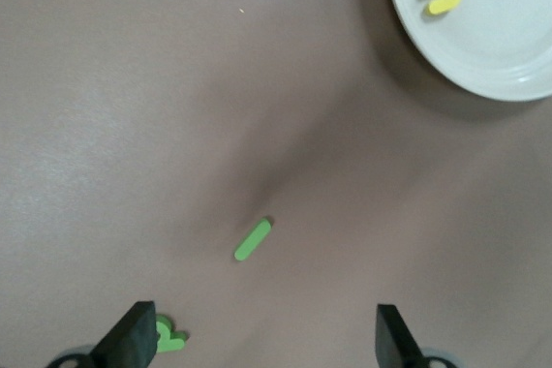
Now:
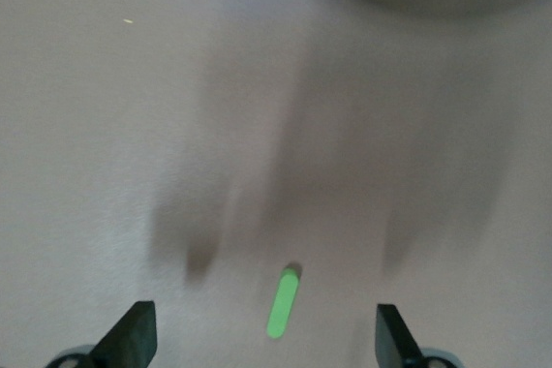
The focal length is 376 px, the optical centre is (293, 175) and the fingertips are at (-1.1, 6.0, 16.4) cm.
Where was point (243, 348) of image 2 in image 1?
[212, 259]
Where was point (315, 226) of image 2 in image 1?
[294, 198]
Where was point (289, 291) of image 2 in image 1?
[261, 233]
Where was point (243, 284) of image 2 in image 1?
[231, 216]
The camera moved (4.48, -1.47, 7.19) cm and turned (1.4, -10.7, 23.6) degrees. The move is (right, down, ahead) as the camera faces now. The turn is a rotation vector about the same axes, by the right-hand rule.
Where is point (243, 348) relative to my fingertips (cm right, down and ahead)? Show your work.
In image 1: (212, 259)
Lens distortion: small
With the camera's turn undone = (212, 259) rotated by (-1.4, 10.7, -23.6) degrees = (323, 278)
Parallax in x = 323 - 243 = 80 px
Pixels from centre = 323 - 293 = 30 px
Depth = (focal length · move right - pixels from centre · move ahead) / parallax = (376 · 4.48 - 30 · 7.19) / 80 = (1684.48 - 215.7) / 80 = 1468.78 / 80 = 18.4 cm
Right of the camera = (x - centre x) · depth / focal length = (243 - 293) · 18.4 / 376 = -2.4 cm
Down from the camera = (y - centre y) · depth / focal length = (348 - 175) · 18.4 / 376 = 8.5 cm
From the fingertips = (right, down, depth) - fingertips = (-2.4, 8.5, 18.4) - (-1.1, 6.0, 16.4) = (-1.3, 2.5, 2.0) cm
Would the fingertips close on that exact spot? no
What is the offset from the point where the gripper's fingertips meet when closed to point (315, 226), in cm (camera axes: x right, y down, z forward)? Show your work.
In image 1: (294, 198)
Lens distortion: small
With the camera's turn undone = (294, 198) rotated by (-1.4, 10.7, -23.6) degrees = (374, 191)
Parallax in x = 374 - 315 = 59 px
Pixels from centre = 374 - 293 = 81 px
Depth = (focal length · move right - pixels from centre · move ahead) / parallax = (376 · 4.48 - 81 · 7.19) / 59 = (1684.48 - 582.39) / 59 = 1102.09 / 59 = 18.7 cm
Right of the camera = (x - centre x) · depth / focal length = (315 - 293) · 18.7 / 376 = 1.1 cm
Down from the camera = (y - centre y) · depth / focal length = (226 - 175) · 18.7 / 376 = 2.5 cm
From the fingertips = (right, down, depth) - fingertips = (1.1, 2.5, 18.7) - (-1.1, 6.0, 16.4) = (2.2, -3.5, 2.3) cm
Would the fingertips close on that exact spot? no
